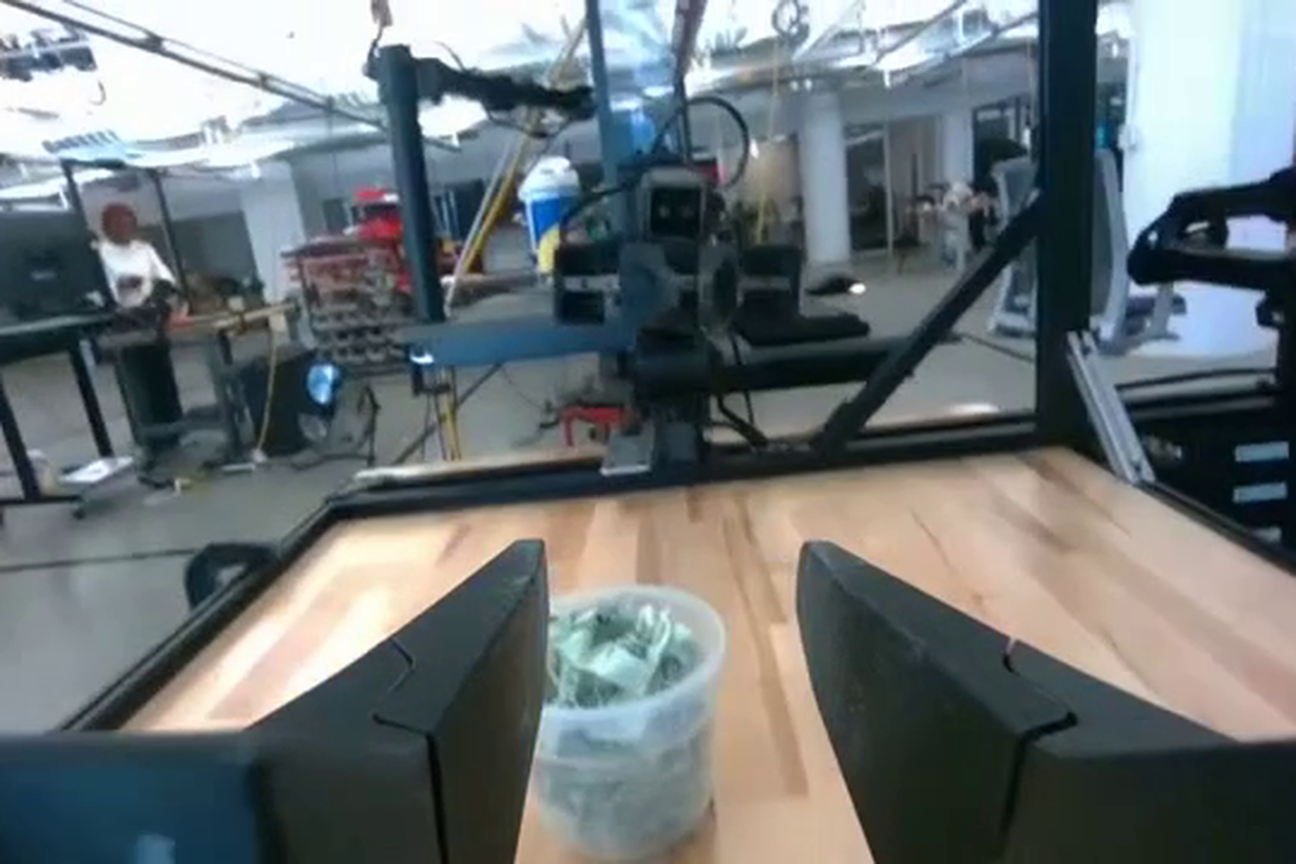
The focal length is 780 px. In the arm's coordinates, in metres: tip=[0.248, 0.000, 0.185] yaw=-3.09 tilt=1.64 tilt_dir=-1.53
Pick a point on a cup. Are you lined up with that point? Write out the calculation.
Cup: pixel (615, 716)
Going straight down, the gripper lands: below the image
Gap right in the image: about -0.021 m
Gap up in the image: about 0.131 m
Image right, in the arm's axes = (cos(yaw), sin(yaw)) = (cos(-3.09), sin(-3.09)) = (-0.999, -0.052)
Image up, in the arm's axes = (-sin(yaw), cos(yaw)) = (0.052, -0.999)
Move = gap right * image right + gap up * image up = -0.021 * (-0.999, -0.052) + 0.131 * (0.052, -0.999) = (0.028, -0.130) m
New position = tip + move = (0.248, 0.000) + (0.028, -0.130) = (0.276, -0.130) m
Distance to move = sqrt(0.028^2 + (-0.130)^2) = 0.133 m
Lined up (within 0.02 m)? 0.133 >= 0.02, so no
